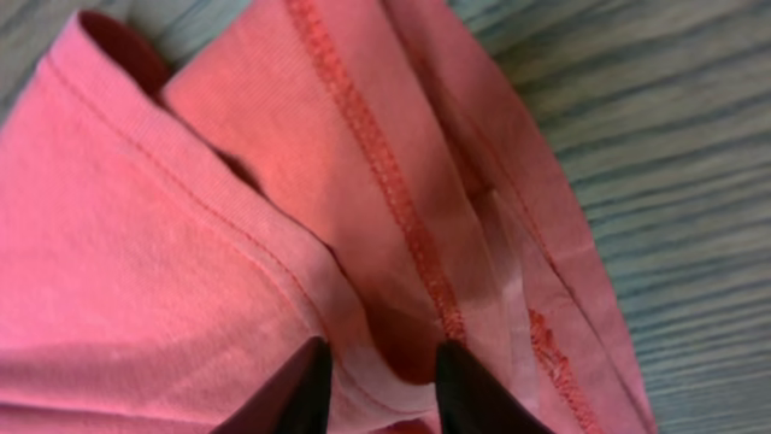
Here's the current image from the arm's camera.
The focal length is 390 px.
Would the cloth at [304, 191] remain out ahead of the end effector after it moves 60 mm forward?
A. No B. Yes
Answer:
A.
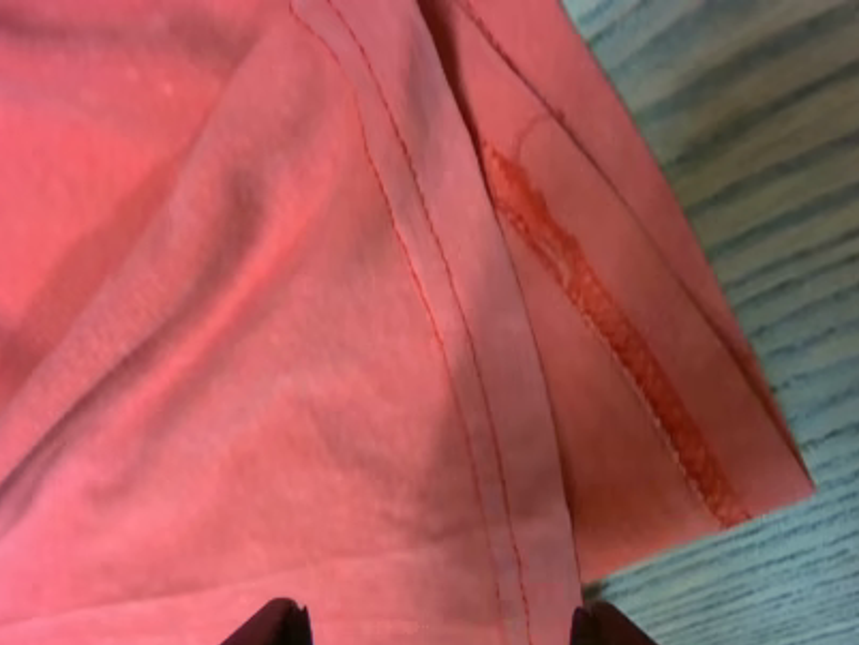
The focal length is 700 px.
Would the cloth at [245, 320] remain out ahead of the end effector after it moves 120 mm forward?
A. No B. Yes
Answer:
A.
